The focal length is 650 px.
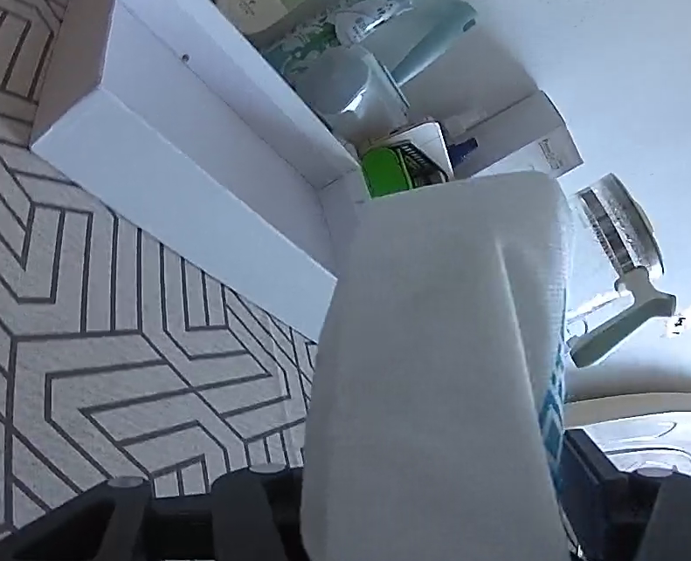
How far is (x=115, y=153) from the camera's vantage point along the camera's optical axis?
9.56 inches

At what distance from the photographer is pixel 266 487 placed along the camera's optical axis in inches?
3.90

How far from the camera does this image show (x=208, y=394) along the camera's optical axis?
0.261 meters

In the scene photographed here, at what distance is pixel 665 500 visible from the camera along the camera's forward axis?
84 millimetres

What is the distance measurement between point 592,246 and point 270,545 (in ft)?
2.092

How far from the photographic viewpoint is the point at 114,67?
1.049 feet

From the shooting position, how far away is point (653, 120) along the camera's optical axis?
74.2 centimetres

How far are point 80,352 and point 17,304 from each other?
0.092 feet

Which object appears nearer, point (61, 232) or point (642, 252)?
point (61, 232)

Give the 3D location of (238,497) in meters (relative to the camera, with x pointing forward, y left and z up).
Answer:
(0.093, 0.017, -0.032)

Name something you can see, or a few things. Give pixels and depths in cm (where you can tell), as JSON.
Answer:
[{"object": "white fan", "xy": [652, 426], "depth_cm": 130.3}, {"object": "white shopping bag", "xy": [434, 365]}]

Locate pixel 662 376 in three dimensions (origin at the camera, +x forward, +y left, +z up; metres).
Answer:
(1.321, -0.702, -0.216)

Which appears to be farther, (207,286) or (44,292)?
(207,286)

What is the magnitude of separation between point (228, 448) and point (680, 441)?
61.49 inches

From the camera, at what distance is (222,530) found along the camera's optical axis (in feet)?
0.272

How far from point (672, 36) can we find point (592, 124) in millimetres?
148

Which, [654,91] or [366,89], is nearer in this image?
[366,89]

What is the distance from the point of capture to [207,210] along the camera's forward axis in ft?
0.915
